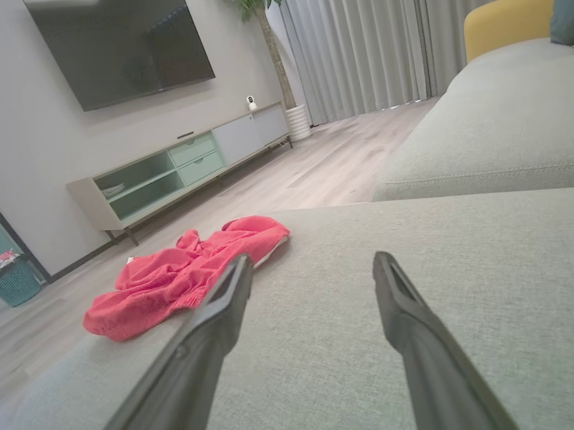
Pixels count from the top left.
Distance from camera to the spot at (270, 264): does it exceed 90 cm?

nope

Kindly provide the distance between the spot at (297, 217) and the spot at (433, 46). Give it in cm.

347.2

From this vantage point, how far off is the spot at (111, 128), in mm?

2238

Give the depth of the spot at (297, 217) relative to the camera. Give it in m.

0.505

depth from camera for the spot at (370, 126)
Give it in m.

2.941

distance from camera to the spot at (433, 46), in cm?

309.6

